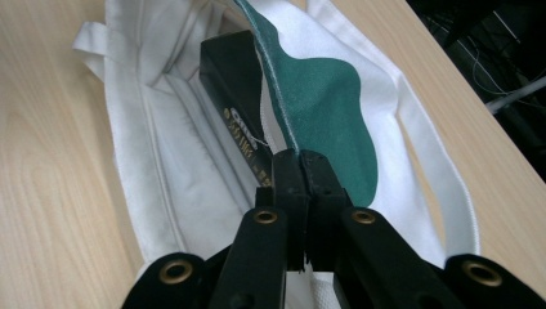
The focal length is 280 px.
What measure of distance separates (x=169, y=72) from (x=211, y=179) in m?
0.10

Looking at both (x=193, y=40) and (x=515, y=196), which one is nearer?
(x=193, y=40)

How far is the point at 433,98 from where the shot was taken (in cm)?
38.4

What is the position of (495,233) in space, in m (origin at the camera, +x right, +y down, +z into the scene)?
(0.261, 0.093, 0.326)

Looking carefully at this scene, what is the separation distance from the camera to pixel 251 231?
66 millimetres

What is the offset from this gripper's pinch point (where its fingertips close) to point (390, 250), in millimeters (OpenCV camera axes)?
(17, 14, -52)

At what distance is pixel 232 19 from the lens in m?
0.28

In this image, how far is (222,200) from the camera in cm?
22.4

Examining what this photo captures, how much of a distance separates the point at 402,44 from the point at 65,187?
0.44 m

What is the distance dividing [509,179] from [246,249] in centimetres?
44.3

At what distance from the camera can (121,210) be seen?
219mm

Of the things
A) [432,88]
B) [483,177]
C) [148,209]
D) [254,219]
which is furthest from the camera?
[432,88]

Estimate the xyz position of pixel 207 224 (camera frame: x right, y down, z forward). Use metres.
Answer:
(-0.049, 0.053, 0.210)

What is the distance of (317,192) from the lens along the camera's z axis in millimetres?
79

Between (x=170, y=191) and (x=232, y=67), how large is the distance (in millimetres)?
111

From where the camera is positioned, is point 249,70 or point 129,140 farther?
point 249,70

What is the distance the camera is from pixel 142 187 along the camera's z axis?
0.19m

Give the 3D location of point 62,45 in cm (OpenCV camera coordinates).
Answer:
(-19.3, -10.0, 25.5)

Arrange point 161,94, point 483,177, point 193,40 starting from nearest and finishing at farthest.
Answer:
point 161,94, point 193,40, point 483,177

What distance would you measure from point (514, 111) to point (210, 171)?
6.187ft

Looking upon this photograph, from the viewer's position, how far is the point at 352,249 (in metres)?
0.07

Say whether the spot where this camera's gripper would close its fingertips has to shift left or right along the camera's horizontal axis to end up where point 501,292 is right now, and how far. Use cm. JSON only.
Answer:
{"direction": "right", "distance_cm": 3.3}

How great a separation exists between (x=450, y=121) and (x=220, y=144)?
313mm

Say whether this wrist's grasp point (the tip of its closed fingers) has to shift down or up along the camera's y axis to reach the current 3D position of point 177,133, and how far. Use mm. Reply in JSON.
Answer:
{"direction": "up", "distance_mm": 23}

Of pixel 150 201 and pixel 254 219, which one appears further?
pixel 150 201

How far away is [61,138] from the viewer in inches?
8.86

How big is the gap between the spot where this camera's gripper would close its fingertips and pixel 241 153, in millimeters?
140
